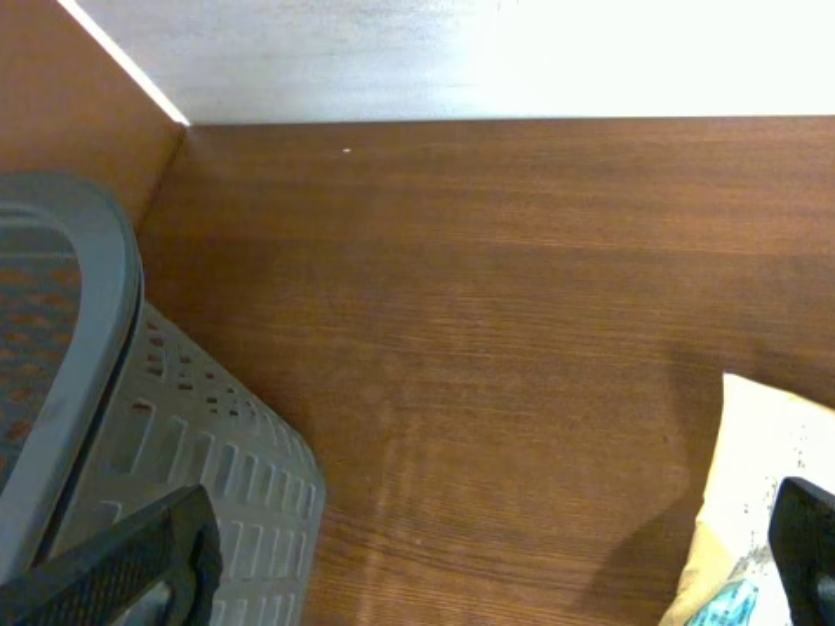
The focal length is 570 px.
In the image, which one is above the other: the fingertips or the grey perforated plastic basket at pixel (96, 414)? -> the grey perforated plastic basket at pixel (96, 414)
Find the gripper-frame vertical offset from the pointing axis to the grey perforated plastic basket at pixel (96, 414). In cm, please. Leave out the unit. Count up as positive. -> -3.5
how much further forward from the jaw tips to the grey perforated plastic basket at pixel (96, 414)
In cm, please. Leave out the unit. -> 7.5
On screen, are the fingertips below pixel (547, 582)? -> no
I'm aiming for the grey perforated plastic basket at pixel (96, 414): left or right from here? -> left
